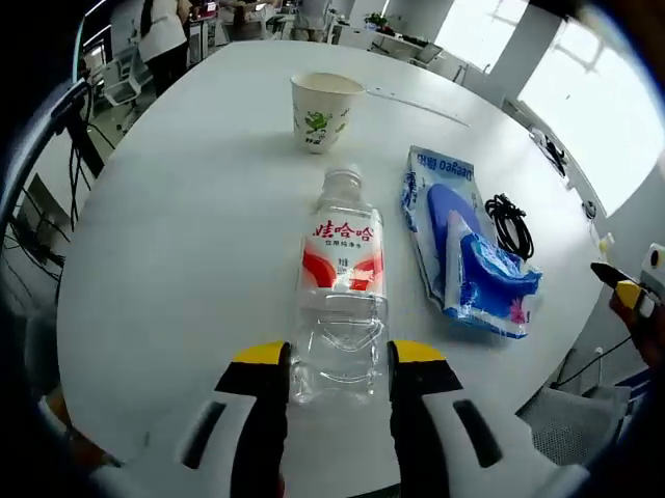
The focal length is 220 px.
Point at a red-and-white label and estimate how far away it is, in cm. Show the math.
Pixel: (343, 258)
Opposite edges: (303, 254), (382, 254)
Size in the image = 382 - 303 = 79 px
True size ≈ 4.4 cm
Distance from the camera = focal length × true size / size in the image = 220 × 4.4 / 79 = 12.3 cm
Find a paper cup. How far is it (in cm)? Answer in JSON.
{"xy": [324, 95], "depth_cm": 16.2}
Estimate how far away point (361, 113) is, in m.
0.303
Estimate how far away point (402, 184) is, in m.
0.239
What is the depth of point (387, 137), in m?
0.282
